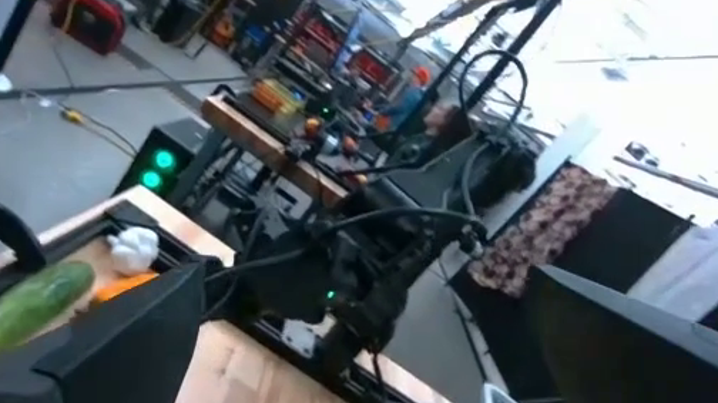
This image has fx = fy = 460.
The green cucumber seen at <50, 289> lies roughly forty-three centimetres from the fingertips.
